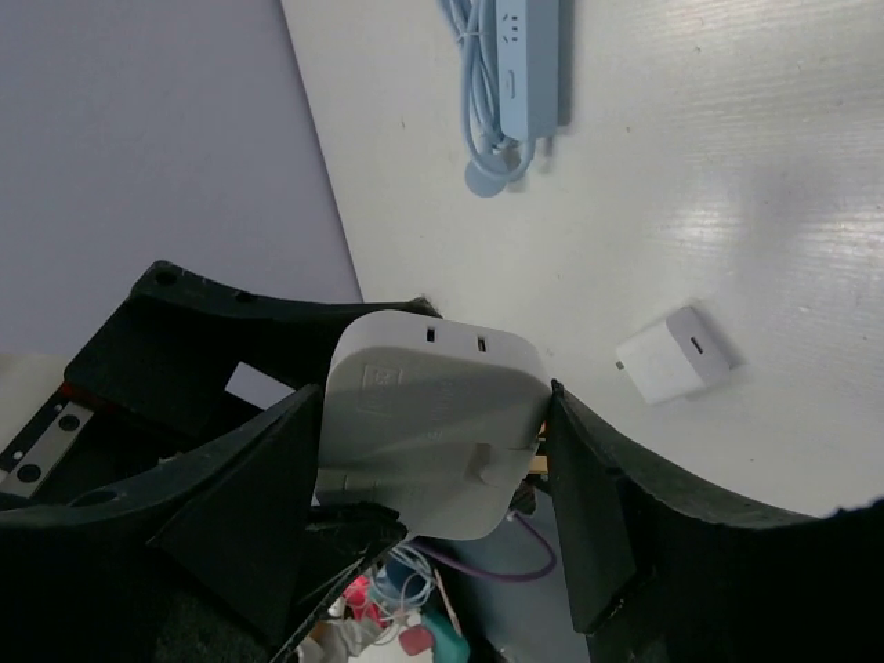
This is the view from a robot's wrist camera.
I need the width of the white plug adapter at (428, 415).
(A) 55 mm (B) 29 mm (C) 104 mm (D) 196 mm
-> A
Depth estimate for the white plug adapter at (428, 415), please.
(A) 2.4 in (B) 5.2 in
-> B
